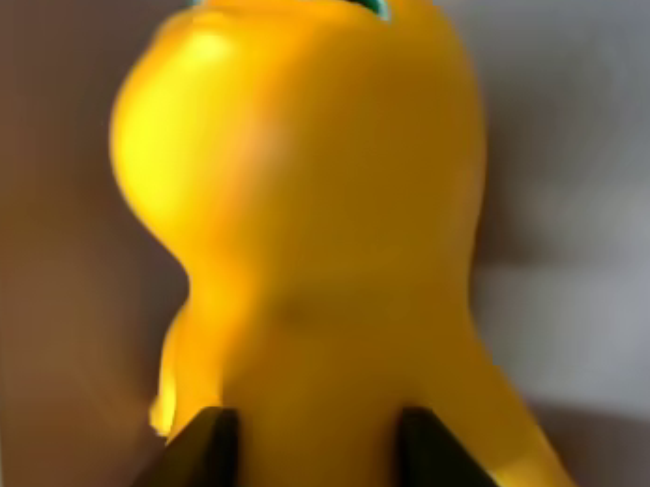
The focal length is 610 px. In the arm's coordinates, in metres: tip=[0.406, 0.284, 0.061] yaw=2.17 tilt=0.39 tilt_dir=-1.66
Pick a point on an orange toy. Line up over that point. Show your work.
Orange toy: pixel (298, 117)
Spot straight below the gripper: (306, 443)
Gap right in the image ≈ 0.001 m
Gap up in the image ≈ 0.050 m
Image right, in the arm's axes = (cos(yaw), sin(yaw)) = (cos(2.17), sin(2.17)) = (-0.564, 0.826)
Image up, in the arm's axes = (-sin(yaw), cos(yaw)) = (-0.826, -0.564)
Move = gap right * image right + gap up * image up = 0.001 * (-0.564, 0.826) + 0.050 * (-0.826, -0.564) = (-0.042, -0.027) m
Target = tip + move = (0.406, 0.284) + (-0.042, -0.027) = (0.364, 0.257) m
Length of the move = sqrt((-0.042)^2 + (-0.027)^2) = 0.050 m
Lined up already (within 0.02 m)? 0.050 >= 0.02, so no
